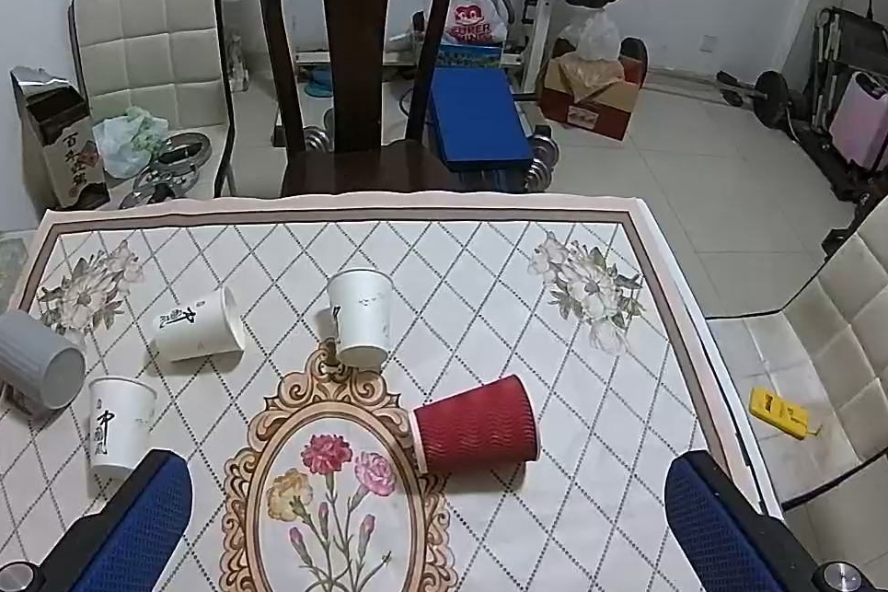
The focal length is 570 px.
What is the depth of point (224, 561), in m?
0.460
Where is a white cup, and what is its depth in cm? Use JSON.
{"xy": [118, 427], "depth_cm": 47.3}
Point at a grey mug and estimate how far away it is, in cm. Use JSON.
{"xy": [35, 360], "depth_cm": 48.5}
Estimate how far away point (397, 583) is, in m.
0.464
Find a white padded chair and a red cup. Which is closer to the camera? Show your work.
White padded chair: at (884, 330), depth ≈ 84.0 cm
Red cup: at (477, 424), depth ≈ 49.9 cm
Comparison: 49.9 < 84.0
Answer: red cup
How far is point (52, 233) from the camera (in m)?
0.695
